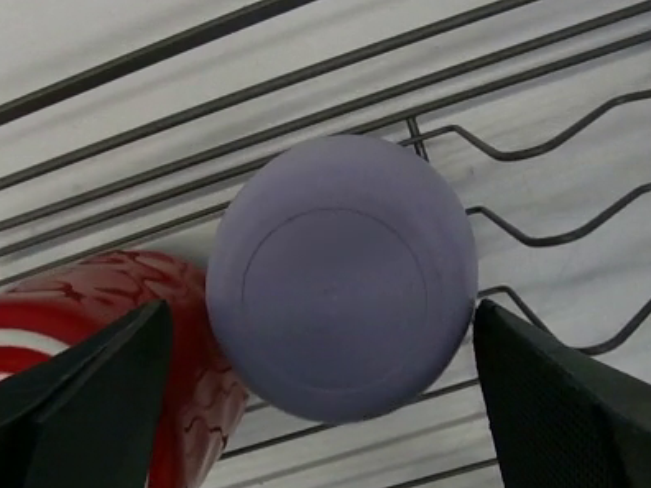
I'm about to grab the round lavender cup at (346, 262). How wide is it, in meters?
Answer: 0.057 m
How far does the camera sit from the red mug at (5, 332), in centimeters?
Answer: 15.6 cm
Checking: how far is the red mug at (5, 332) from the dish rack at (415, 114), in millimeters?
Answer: 165 mm
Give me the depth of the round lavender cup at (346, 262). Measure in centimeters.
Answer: 13.0 cm
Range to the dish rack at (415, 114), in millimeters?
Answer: 253 mm
